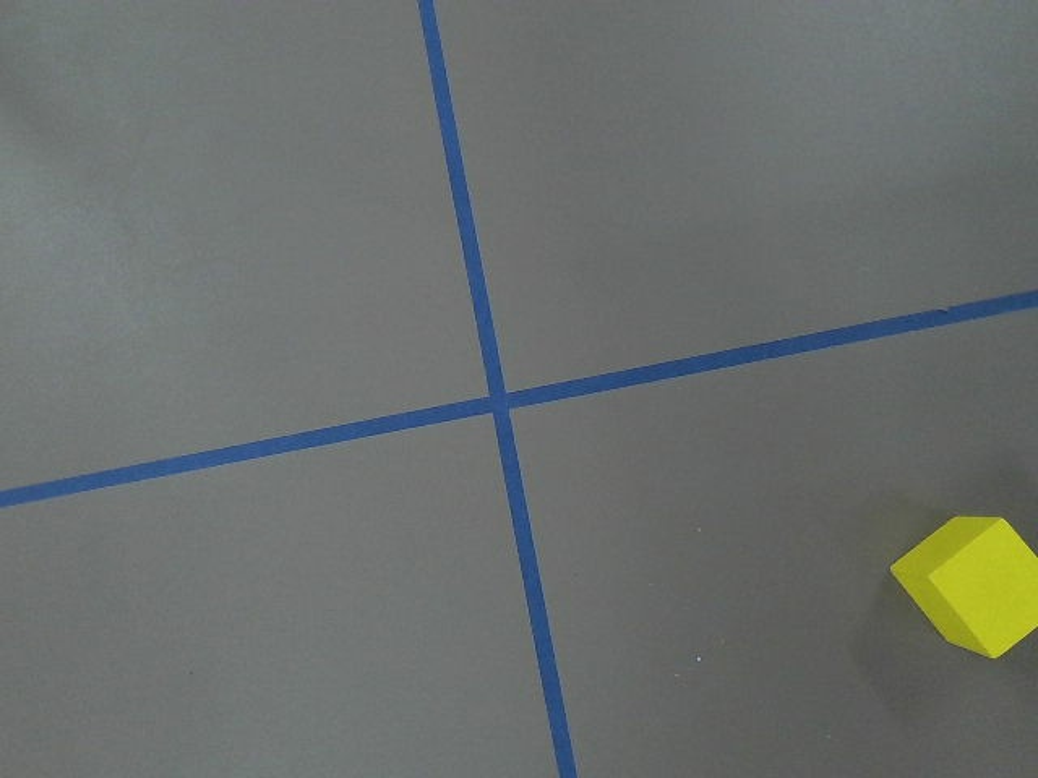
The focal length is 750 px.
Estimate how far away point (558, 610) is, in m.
0.435
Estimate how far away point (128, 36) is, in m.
0.493
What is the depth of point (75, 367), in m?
0.469
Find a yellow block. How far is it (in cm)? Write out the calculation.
Location: (970, 576)
Opposite edges: (931, 622), (1026, 546)
Size in the image = √((1026 - 931)² + (622 - 546)²) = 122 px
Real size ≈ 6.5 cm
Distance from the camera = focal length × real size / size in the image = 750 × 6.5 / 122 = 40.0 cm
